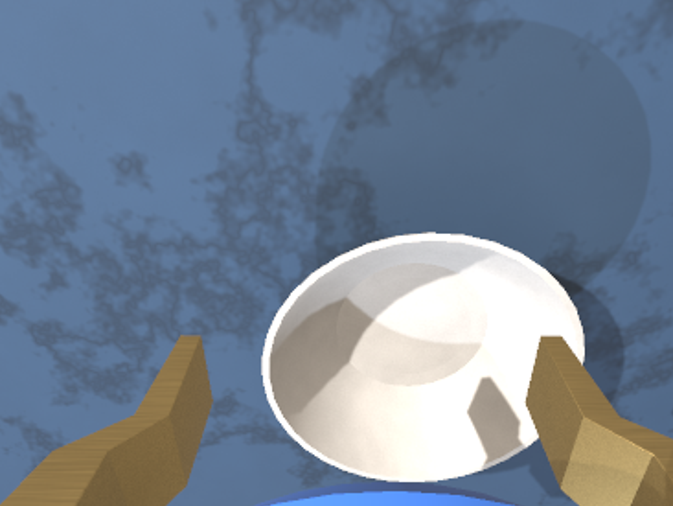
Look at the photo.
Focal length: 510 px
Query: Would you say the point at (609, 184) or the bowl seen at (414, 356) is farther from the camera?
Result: bowl seen at (414, 356)
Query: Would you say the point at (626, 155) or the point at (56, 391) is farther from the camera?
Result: point at (56, 391)
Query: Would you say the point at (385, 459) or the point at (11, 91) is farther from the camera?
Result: point at (385, 459)
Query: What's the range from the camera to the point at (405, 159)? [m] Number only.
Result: 0.211
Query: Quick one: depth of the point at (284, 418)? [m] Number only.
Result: 0.226
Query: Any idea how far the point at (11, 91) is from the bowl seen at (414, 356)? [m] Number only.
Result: 0.205
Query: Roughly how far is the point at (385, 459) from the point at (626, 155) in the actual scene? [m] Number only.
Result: 0.172
